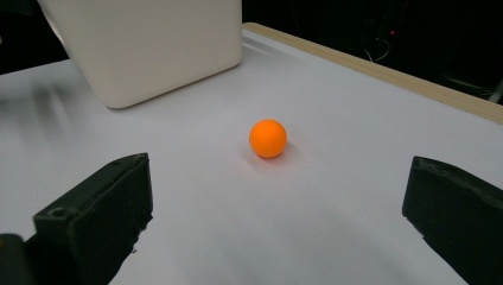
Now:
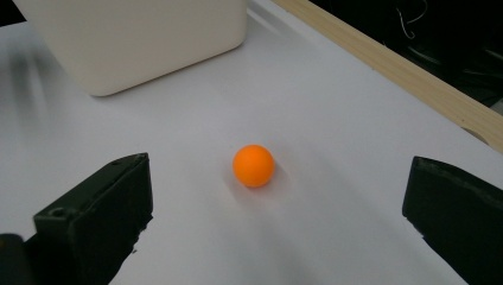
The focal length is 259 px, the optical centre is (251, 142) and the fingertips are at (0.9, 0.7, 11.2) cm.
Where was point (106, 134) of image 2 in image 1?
[125, 136]
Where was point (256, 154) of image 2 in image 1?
[271, 125]
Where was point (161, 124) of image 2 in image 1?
[175, 124]
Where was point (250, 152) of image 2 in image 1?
[266, 125]
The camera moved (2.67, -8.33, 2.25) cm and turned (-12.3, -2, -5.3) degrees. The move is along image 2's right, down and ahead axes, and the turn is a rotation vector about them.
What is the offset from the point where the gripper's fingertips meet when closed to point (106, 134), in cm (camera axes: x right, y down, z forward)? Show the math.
Same point in image 1: (125, 136)
Lens distortion: small
Corrected for the turn = (125, 136) rotated by (12.3, 2, 5.3) degrees = (136, 68)
Disparity in y = 68 - 134 = -66 px
Pixels from centre = 68 - 142 = -74 px
Depth = (focal length * move down - pixels from centre * move ahead) / disparity = (259 * (-8.33) - (-74) * 2.25) / (-66) = (-2157.47 - (-166.5)) / (-66) = -1990.97 / (-66) = 30.2 cm
Right of the camera = (x - centre x) * depth / focal length = (106 - 251) * 30.2 / 259 = -16.9 cm
Down from the camera = (y - centre y) * depth / focal length = (134 - 142) * 30.2 / 259 = -0.9 cm
From the fingertips = (right, down, depth) - fingertips = (-16.9, -0.9, 30.2) - (0.9, 0.7, 11.2) = (-17.8, -1.6, 19.0) cm
Between the fingers? no
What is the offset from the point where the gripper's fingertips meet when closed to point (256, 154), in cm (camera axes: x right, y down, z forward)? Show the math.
Same point in image 1: (271, 125)
Lens distortion: small
Corrected for the turn = (271, 125) rotated by (12.3, 2, 5.3) degrees = (285, 70)
Disparity in y = 70 - 154 = -84 px
Pixels from centre = 70 - 142 = -72 px
Depth = (focal length * move down - pixels from centre * move ahead) / disparity = (259 * (-8.33) - (-72) * 2.25) / (-84) = (-2157.47 - (-162)) / (-84) = -1995.47 / (-84) = 23.8 cm
Right of the camera = (x - centre x) * depth / focal length = (256 - 251) * 23.8 / 259 = 0.5 cm
Down from the camera = (y - centre y) * depth / focal length = (154 - 142) * 23.8 / 259 = 1.1 cm
From the fingertips = (right, down, depth) - fingertips = (0.5, 1.1, 23.8) - (0.9, 0.7, 11.2) = (-0.4, 0.4, 12.6) cm
Between the fingers? no
